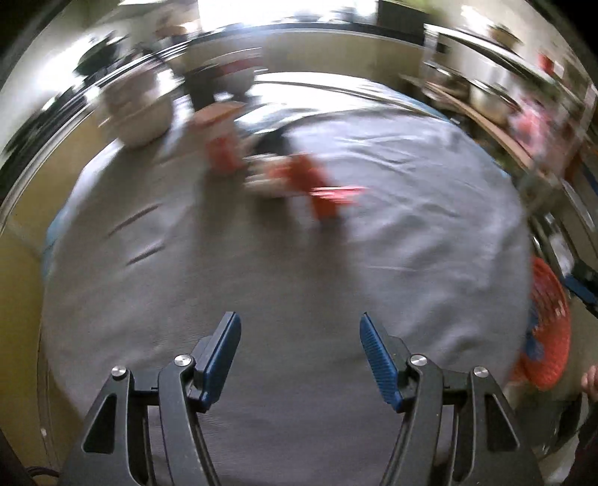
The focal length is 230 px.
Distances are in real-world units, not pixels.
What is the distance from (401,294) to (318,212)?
0.105m

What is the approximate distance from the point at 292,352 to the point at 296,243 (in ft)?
0.318

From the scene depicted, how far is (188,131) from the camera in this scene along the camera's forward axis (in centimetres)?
34.3

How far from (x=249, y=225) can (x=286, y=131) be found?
0.189 m

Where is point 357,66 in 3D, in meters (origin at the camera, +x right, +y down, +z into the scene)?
(0.376, -1.218, 1.057)

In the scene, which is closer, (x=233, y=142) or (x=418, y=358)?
(x=418, y=358)

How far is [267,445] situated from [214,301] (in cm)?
12.5

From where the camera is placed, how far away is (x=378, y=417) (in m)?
0.132

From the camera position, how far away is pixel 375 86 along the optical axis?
46.4 centimetres

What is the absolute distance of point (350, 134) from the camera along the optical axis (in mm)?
312

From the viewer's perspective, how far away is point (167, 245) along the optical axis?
213 millimetres

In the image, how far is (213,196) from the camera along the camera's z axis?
24.6 cm

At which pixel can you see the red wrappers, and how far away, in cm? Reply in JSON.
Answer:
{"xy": [321, 191], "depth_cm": 19.2}

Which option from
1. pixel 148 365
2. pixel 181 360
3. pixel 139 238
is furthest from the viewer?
pixel 139 238

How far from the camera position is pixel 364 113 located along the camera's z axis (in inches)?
14.03

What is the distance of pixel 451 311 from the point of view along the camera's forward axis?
6.73 inches

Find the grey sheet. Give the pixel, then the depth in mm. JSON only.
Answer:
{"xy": [392, 187], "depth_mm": 250}

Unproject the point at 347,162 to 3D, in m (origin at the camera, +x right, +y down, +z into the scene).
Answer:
(0.062, -0.122, 0.273)

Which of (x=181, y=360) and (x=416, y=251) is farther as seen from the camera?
(x=416, y=251)
